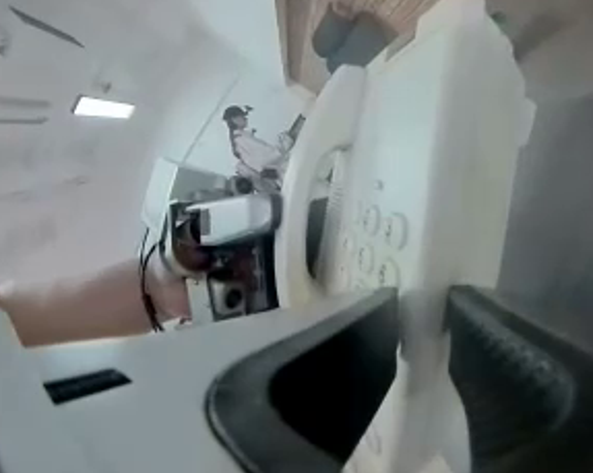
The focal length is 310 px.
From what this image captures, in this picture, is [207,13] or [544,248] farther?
[207,13]

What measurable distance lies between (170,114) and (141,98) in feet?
1.495

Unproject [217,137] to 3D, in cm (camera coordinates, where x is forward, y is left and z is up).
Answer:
(449.2, 115.9, 132.9)

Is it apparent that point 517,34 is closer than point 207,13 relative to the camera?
Yes

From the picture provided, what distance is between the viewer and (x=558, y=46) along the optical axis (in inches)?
7.98

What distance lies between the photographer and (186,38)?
12.787 ft

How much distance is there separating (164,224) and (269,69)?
3.918 metres

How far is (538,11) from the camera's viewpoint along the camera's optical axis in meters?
0.255

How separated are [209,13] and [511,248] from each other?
11.547ft

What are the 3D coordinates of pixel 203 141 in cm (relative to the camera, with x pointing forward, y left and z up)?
(452.1, 136.4, 126.4)

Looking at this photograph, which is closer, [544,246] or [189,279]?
[544,246]

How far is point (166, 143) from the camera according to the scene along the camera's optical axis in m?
4.523

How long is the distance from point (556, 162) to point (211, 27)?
4112 millimetres

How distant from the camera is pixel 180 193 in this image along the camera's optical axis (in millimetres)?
287

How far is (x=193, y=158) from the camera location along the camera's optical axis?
461.6 cm

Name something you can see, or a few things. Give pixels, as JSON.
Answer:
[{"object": "phone", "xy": [426, 135]}]

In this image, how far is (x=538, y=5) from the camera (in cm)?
25.8

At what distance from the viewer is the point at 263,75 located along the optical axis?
407.3 cm
